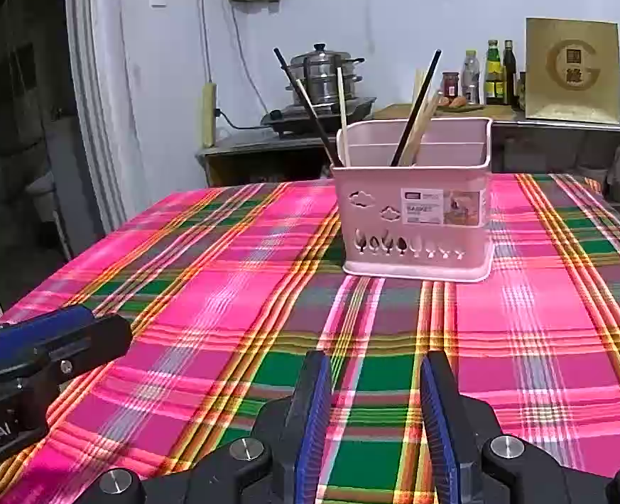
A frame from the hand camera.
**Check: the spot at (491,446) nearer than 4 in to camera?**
yes

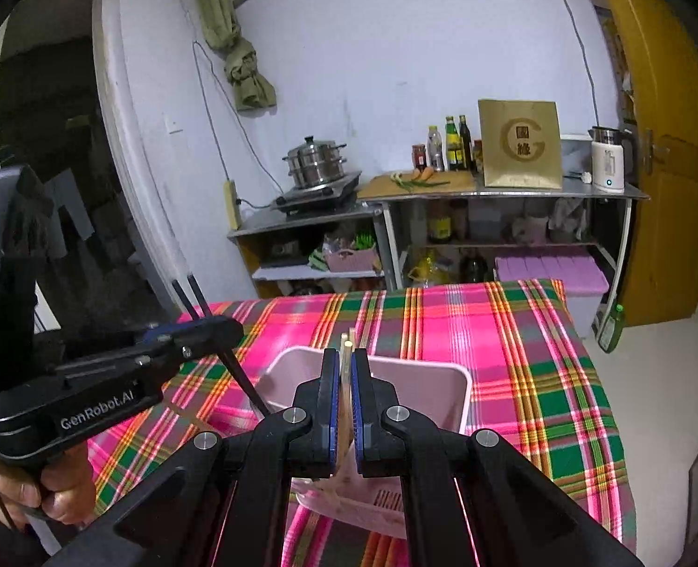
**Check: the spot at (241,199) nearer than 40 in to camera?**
no

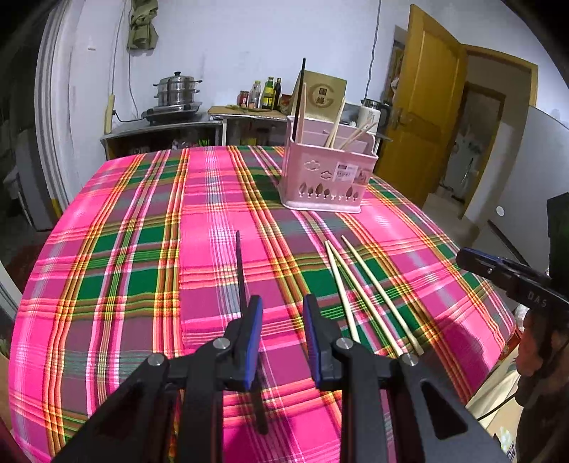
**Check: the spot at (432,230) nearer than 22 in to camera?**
yes

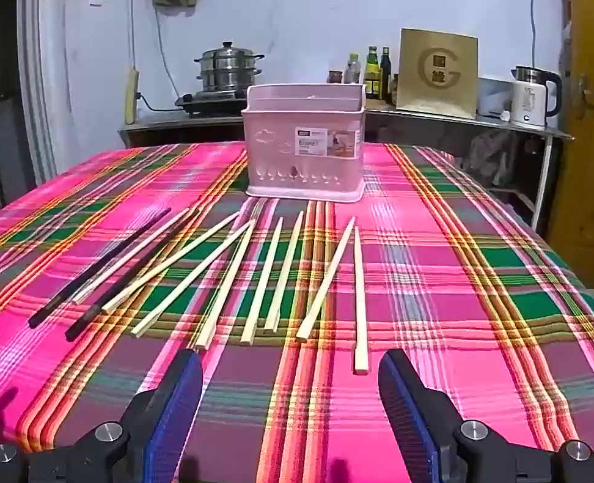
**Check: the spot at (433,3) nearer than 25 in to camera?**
no

